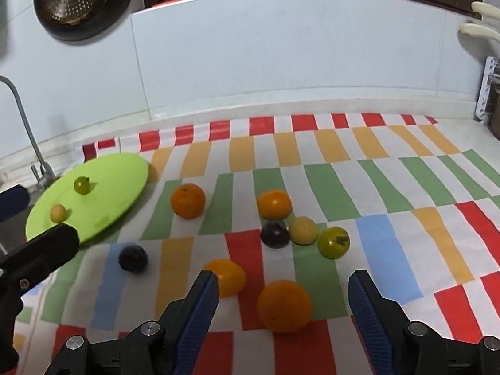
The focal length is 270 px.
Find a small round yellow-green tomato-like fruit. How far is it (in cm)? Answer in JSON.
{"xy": [334, 241], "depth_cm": 23.6}
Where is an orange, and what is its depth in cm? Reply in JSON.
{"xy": [283, 302], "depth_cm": 17.8}
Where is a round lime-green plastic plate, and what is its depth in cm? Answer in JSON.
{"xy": [118, 177], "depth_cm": 36.2}
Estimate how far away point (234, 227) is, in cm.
28.5
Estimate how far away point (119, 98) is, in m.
0.411
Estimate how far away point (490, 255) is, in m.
0.229
